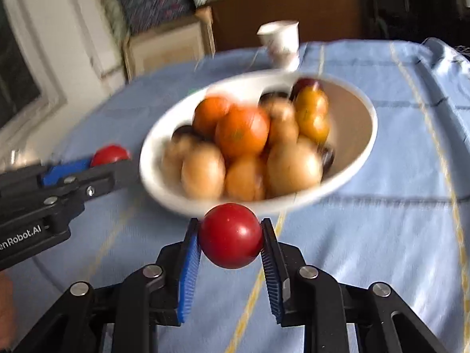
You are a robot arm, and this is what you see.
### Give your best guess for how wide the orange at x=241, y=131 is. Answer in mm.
44 mm

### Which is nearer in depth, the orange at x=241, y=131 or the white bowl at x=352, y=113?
the orange

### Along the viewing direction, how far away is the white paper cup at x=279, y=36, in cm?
39 cm

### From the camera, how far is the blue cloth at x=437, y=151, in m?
0.19 m

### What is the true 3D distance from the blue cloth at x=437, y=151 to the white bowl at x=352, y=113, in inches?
4 in

